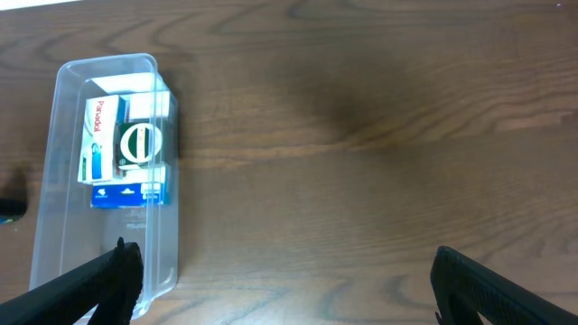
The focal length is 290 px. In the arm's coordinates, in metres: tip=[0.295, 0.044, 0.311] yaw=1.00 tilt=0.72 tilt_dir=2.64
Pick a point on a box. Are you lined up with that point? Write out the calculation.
Box: at (99, 170)
Where the gripper would land if it went straight down: (300, 254)
Error right in the picture: about -0.263 m
Error up in the picture: about 0.102 m
Picture right, in the arm's axes = (cos(yaw), sin(yaw)) = (cos(1.00), sin(1.00)) = (0.540, 0.841)
Picture up, in the arm's axes = (-sin(yaw), cos(yaw)) = (-0.841, 0.540)
Move = error right * picture right + error up * picture up = -0.263 * (0.540, 0.841) + 0.102 * (-0.841, 0.540) = (-0.228, -0.166) m
Target = tip + move = (0.295, 0.044) + (-0.228, -0.166) = (0.067, -0.122) m
Length of the move = sqrt((-0.228)^2 + (-0.166)^2) = 0.282 m
Lined up (within 0.02 m)? 0.282 >= 0.02, so no
